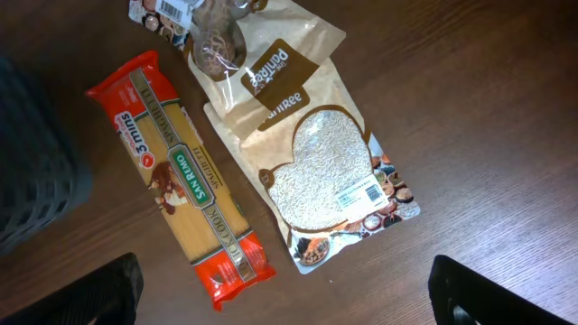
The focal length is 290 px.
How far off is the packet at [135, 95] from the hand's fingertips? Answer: 12.7 inches
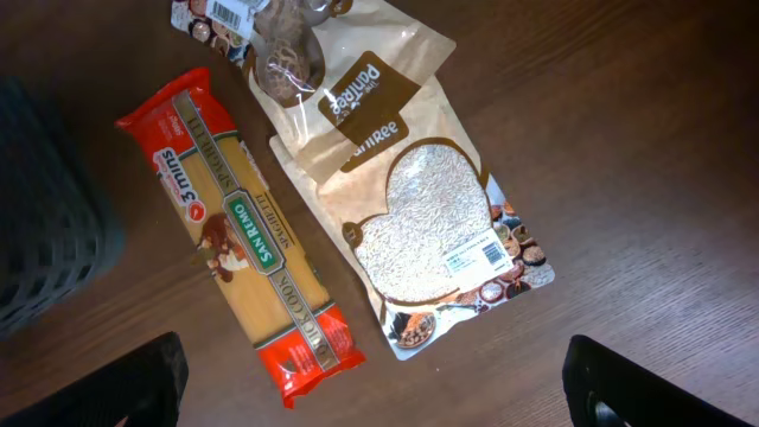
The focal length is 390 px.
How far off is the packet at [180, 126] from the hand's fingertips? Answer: 12.7 inches
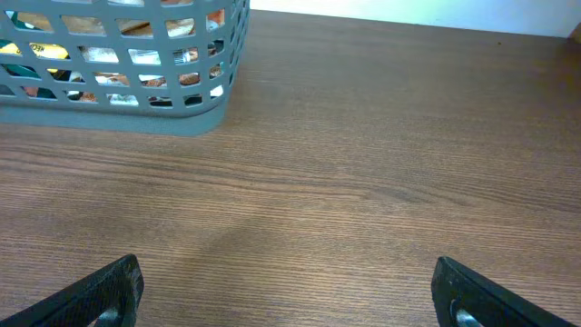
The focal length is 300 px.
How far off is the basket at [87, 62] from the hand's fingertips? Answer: 9.5 inches
